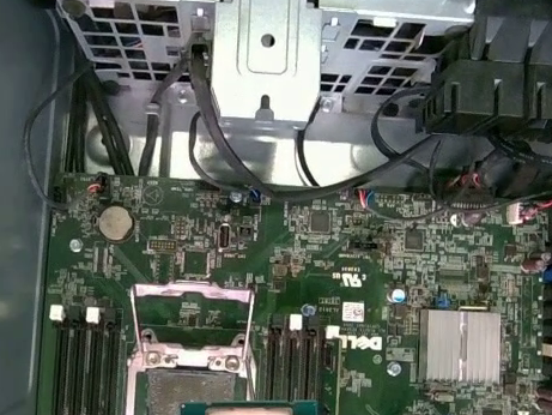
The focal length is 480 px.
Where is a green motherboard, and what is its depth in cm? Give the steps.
Position in the image: (341, 280)
Edge pixels: (43, 341), (539, 364)
Size in pixels = √((539 - 43)² + (364 - 341)²) = 497 px
Real size ≈ 29.9 cm
Depth = focal length · real size / size in pixels = 480 · 29.9 / 497 = 28.9 cm
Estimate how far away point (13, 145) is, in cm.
23.7
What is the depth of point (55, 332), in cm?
28.0
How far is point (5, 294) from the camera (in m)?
0.237
